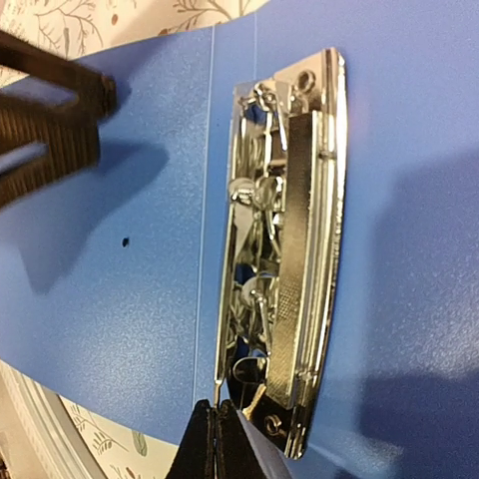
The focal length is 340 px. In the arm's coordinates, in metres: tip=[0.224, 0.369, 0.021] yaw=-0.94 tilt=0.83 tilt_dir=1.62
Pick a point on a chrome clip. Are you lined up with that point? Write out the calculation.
Chrome clip: pixel (289, 115)
Spot straight below the gripper: (230, 404)
Gap right in the image ≈ 0.023 m
Gap up in the image ≈ 0.084 m
Image right, in the arm's axes = (cos(yaw), sin(yaw)) = (cos(-0.94), sin(-0.94)) = (0.590, -0.808)
Image up, in the arm's axes = (-sin(yaw), cos(yaw)) = (0.808, 0.590)
Move = gap right × image right + gap up × image up = 0.023 × (0.590, -0.808) + 0.084 × (0.808, 0.590) = (0.081, 0.031) m
New position = tip + move = (0.224, 0.369) + (0.081, 0.031) = (0.305, 0.400) m
Distance to move = √(0.081² + 0.031²) = 0.087 m
Lined up (within 0.02 m)? 0.087 ≥ 0.02, so no
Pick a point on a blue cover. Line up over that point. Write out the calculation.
Blue cover: pixel (424, 399)
Spot straight below the gripper: (230, 404)
Gap right in the image ≈ 0.057 m
Gap up in the image ≈ 0.015 m
Image right, in the arm's axes = (cos(yaw), sin(yaw)) = (cos(-0.94), sin(-0.94)) = (0.590, -0.808)
Image up, in the arm's axes = (-sin(yaw), cos(yaw)) = (0.808, 0.590)
Move = gap right × image right + gap up × image up = 0.057 × (0.590, -0.808) + 0.015 × (0.808, 0.590) = (0.046, -0.037) m
New position = tip + move = (0.224, 0.369) + (0.046, -0.037) = (0.270, 0.332) m
Distance to move = √(0.046² + (-0.037)²) = 0.059 m
Lined up already (within 0.02 m)? 0.059 ≥ 0.02, so no
